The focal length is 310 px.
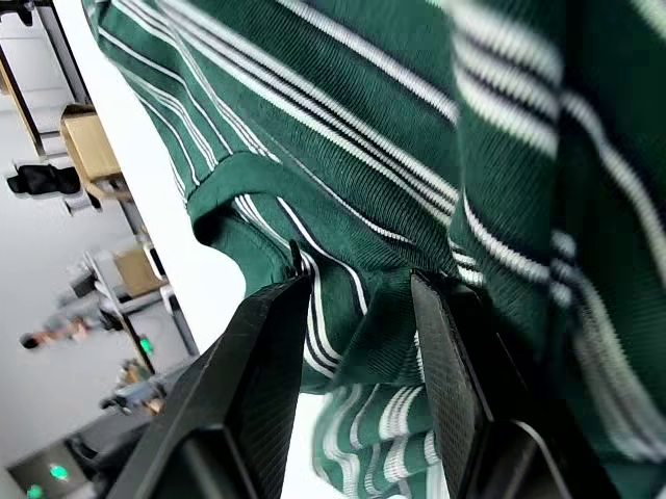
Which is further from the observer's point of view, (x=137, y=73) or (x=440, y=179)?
(x=137, y=73)

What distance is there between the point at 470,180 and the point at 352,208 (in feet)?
0.129

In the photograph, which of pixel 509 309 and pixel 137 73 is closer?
pixel 509 309

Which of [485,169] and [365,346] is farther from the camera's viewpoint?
[365,346]

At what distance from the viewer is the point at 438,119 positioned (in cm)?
7.4

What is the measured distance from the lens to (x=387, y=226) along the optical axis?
9.0cm

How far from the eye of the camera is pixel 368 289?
0.105m

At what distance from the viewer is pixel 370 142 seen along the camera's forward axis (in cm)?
8.3

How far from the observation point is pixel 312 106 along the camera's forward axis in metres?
0.085

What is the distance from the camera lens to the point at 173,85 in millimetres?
172

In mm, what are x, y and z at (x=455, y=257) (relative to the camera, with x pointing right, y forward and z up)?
(27, 76, 2)

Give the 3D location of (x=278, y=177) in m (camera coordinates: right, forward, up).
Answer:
(-0.026, 0.121, 0.034)

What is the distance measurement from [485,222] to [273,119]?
67 mm

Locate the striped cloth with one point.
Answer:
[354,333]

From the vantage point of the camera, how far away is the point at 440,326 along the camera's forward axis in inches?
2.55

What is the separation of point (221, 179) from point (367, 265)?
3.73 inches

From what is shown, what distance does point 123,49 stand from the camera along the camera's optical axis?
0.174 meters
